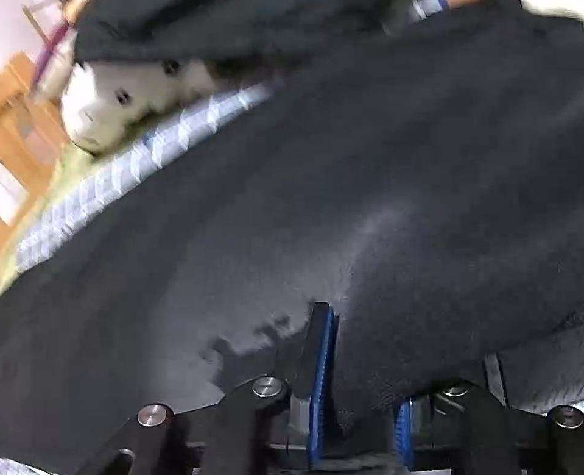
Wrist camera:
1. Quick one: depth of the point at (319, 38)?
31 cm
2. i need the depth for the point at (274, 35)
33 cm
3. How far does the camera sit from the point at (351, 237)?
15 cm
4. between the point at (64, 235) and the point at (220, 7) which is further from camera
the point at (64, 235)
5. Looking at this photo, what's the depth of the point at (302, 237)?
17 cm
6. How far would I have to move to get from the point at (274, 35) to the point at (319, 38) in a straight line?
5 cm
